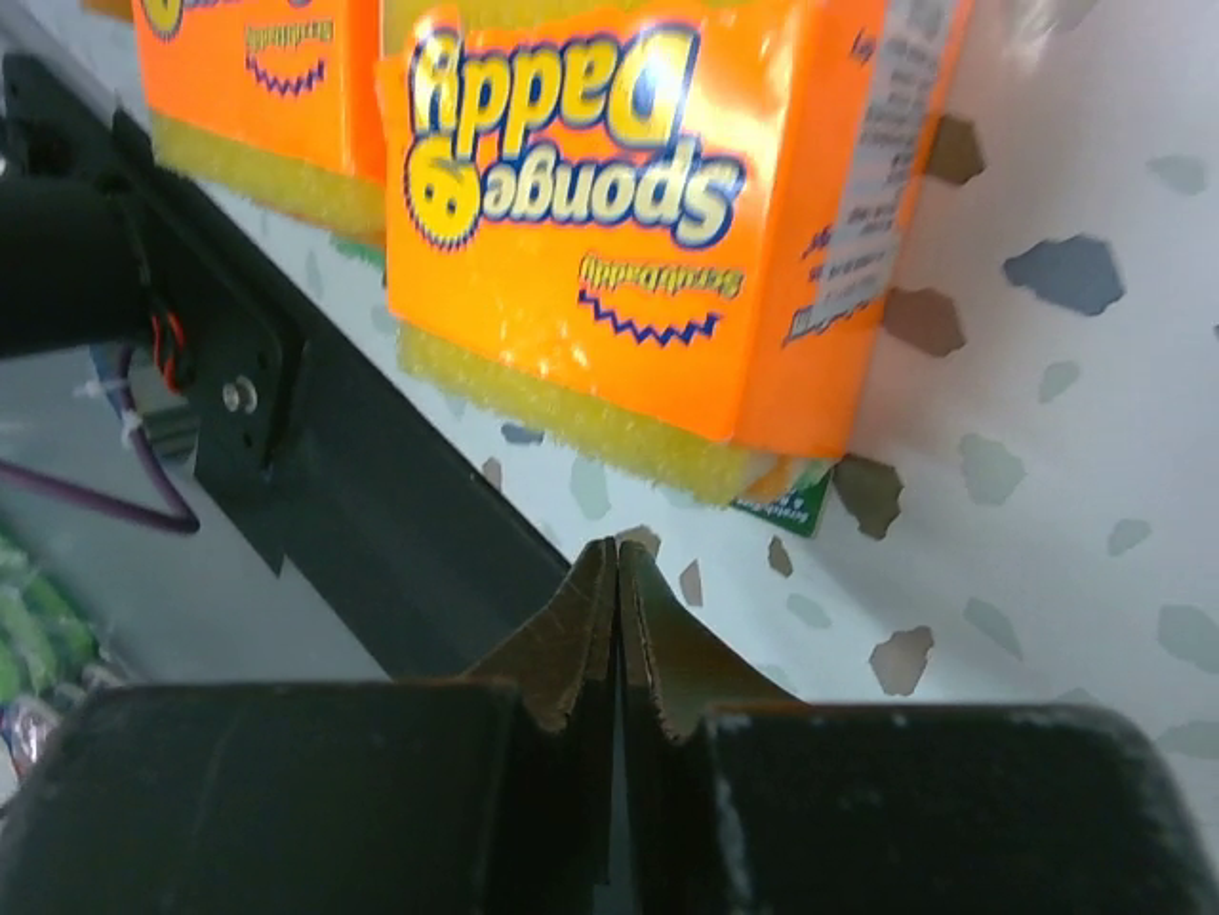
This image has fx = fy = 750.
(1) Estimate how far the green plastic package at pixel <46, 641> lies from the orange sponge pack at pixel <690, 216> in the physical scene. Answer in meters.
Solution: Estimated: 0.548 meters.
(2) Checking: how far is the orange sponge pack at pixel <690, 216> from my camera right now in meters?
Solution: About 0.092 meters from the camera.
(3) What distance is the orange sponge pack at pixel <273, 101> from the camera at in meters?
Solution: Looks like 0.129 meters.
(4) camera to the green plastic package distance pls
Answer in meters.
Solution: About 0.468 meters.
